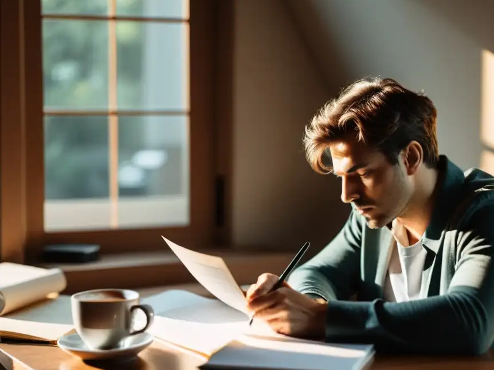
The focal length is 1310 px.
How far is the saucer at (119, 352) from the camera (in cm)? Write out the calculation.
Opposite edges: (57, 343), (152, 342)
Physical span ≈ 15.0 cm
Apparent span = √((152 - 57)² + (343 - 342)²) = 95 px
Distance = focal length × physical span / apparent span = 1310 × 15.0 / 95 = 206.8 cm
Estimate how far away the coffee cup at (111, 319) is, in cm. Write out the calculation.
Opposite edges: (71, 315), (153, 315)
Physical span ≈ 12.8 cm
Apparent span = 153 - 71 = 82 px
Distance = focal length × physical span / apparent span = 1310 × 12.8 / 82 = 204.5 cm
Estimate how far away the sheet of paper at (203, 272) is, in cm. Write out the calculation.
Opposite edges: (163, 236), (237, 310)
Physical span ≈ 17.6 cm
Apparent span = √((237 - 163)² + (310 - 236)²) = 105 px
Distance = focal length × physical span / apparent span = 1310 × 17.6 / 105 = 219.6 cm
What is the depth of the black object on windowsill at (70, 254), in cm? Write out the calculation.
Opposite edges: (41, 253), (100, 253)
Physical span ≈ 13.8 cm
Apparent span = 100 - 41 = 59 px
Distance = focal length × physical span / apparent span = 1310 × 13.8 / 59 = 306.4 cm
